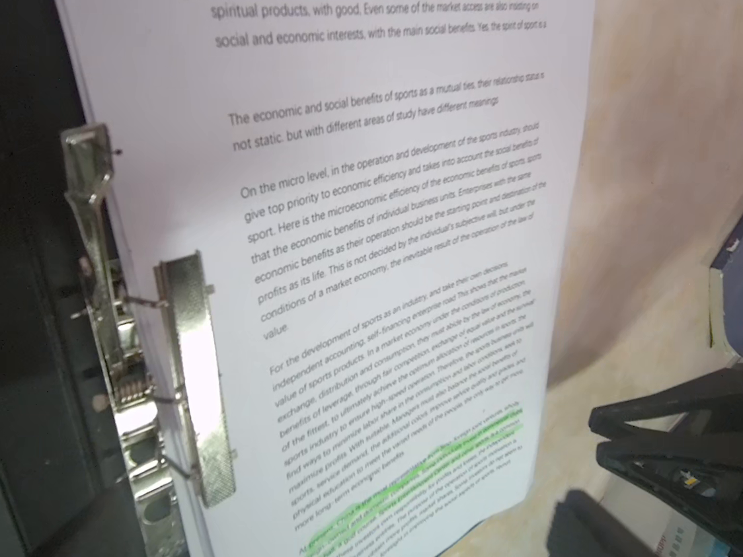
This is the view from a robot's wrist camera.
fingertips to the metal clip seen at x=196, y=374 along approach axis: 1.4 inches
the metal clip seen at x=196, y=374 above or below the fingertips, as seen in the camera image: above
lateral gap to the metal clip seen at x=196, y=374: 1.5 inches left
